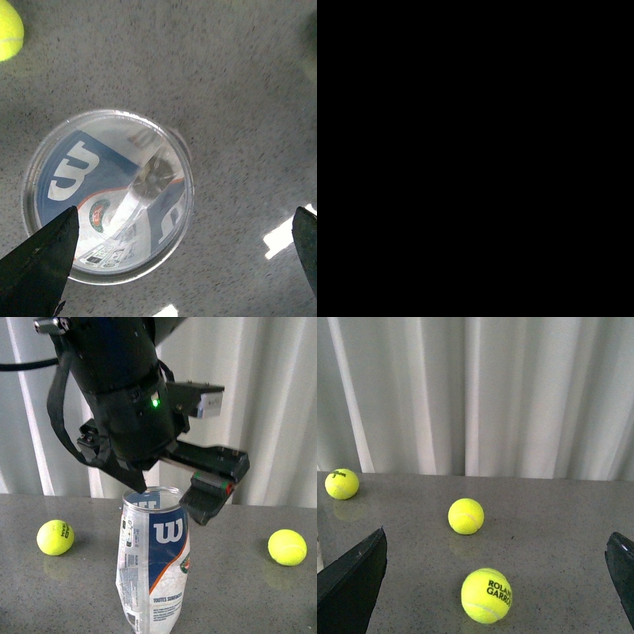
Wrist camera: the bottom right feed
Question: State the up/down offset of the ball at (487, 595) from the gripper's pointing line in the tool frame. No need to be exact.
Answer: 23 centimetres down.

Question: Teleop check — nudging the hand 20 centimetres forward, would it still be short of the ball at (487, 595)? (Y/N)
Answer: N.

